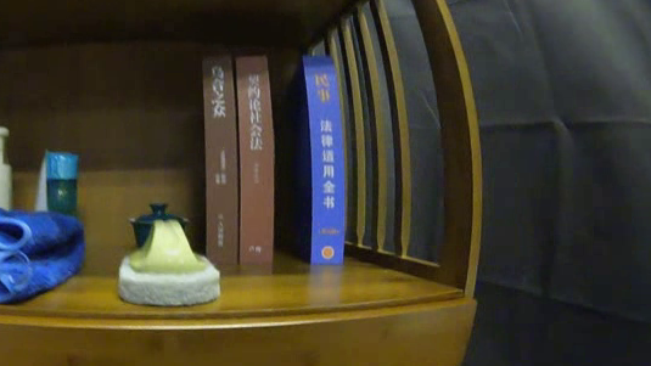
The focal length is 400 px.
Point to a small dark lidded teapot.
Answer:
(142, 231)

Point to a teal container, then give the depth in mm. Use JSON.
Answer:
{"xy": [61, 181], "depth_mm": 373}

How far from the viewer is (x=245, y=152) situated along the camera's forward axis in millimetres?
434

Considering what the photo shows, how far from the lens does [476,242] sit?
1.018ft

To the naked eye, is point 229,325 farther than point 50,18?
No

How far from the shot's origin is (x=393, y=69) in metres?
0.422

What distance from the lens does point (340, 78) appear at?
0.548m

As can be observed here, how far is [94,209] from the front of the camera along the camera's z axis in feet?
1.644

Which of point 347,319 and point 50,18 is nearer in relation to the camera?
point 347,319

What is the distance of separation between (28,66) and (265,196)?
1.444ft

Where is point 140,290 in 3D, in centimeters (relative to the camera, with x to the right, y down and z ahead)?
(-11.8, 8.1, 23.1)

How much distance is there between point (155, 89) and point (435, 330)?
51.8 cm

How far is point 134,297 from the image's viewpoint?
0.230 m

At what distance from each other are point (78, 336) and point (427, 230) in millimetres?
859

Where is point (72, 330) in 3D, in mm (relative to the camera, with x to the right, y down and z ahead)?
(-140, 98, 180)

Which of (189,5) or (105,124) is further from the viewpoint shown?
(105,124)

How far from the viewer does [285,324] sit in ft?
0.782

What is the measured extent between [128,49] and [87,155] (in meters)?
0.206

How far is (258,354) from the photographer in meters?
0.230

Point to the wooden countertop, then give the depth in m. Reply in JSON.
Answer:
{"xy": [340, 283], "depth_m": 0.339}
